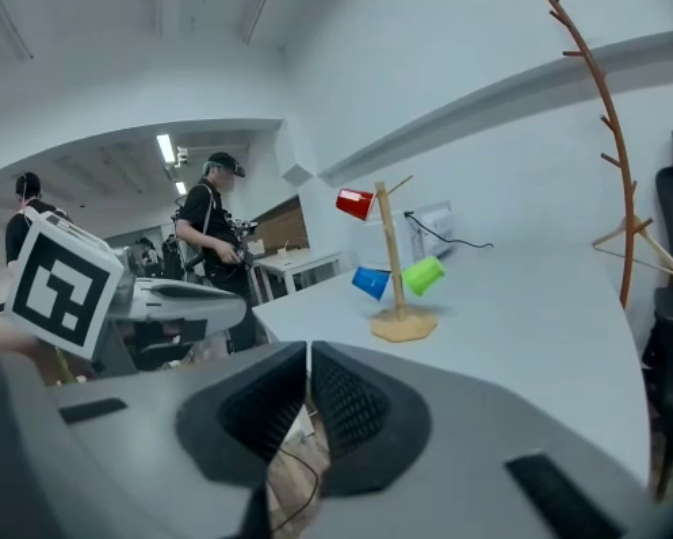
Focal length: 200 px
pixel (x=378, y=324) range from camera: 0.50 metres
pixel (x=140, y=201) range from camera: 4.02 metres
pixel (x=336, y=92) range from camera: 1.25 metres
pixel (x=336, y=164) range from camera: 1.59 metres
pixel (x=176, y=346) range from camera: 0.12 metres
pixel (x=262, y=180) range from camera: 3.08 metres
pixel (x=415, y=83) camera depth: 0.83 metres
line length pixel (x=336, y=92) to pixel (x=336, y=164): 0.59 metres
